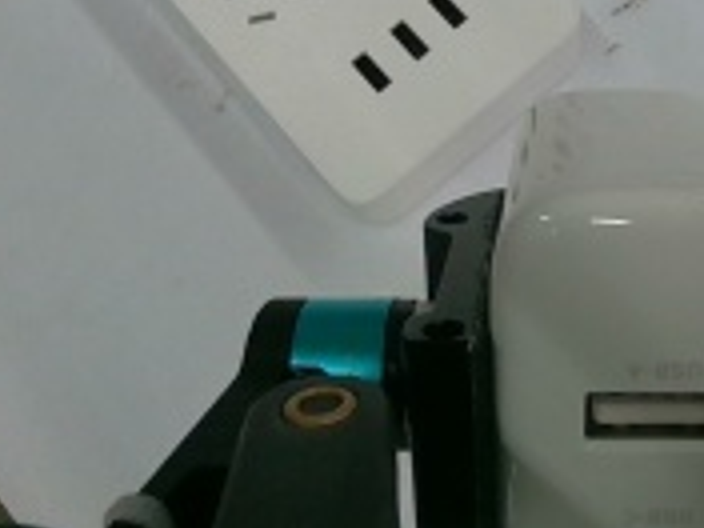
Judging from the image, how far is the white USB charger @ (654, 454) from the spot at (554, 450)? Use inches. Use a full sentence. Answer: The actual distance between the white USB charger @ (654, 454) and the spot at (554, 450) is close to 0.4 in.
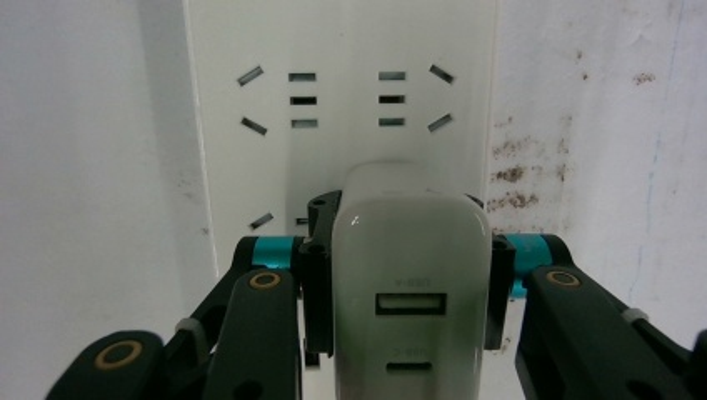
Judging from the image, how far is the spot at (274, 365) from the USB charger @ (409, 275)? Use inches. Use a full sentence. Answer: The actual distance between the spot at (274, 365) and the USB charger @ (409, 275) is close to 1.1 in.
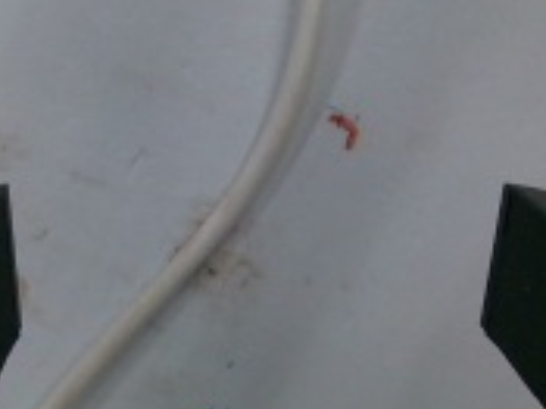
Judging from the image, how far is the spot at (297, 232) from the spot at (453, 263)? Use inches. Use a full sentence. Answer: The actual distance between the spot at (297, 232) and the spot at (453, 263) is close to 1.8 in.
